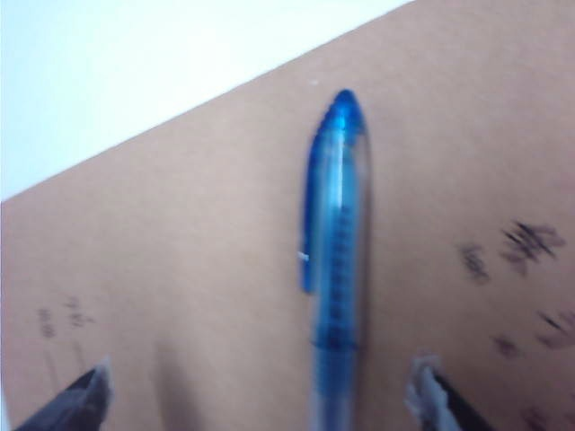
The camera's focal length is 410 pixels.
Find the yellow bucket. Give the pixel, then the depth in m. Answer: I can't tell, because I don't see any yellow bucket.
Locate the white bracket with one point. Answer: I don't see a white bracket.
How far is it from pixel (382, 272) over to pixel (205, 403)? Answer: I get 0.070 m.
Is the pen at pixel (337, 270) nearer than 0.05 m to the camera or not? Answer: No
